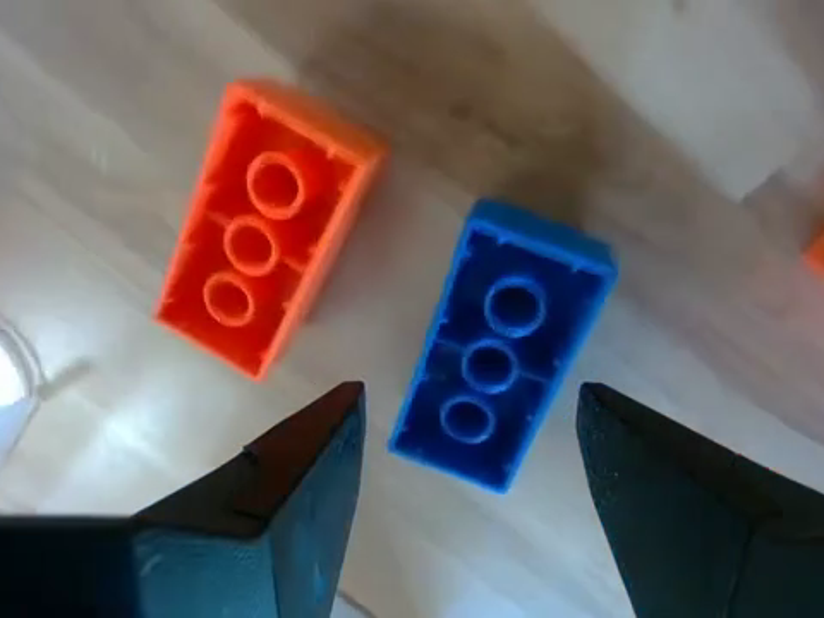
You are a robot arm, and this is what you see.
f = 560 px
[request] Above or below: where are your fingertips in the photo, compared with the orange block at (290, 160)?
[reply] below
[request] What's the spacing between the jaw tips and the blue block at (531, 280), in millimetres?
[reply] 29 millimetres
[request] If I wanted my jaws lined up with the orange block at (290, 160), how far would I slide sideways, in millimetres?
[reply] left by 39 millimetres
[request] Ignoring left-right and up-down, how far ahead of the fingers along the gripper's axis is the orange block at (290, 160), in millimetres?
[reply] 24 millimetres
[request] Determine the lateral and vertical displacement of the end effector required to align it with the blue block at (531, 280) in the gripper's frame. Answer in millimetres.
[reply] right by 11 millimetres, then up by 22 millimetres
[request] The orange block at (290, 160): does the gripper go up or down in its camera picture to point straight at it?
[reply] up
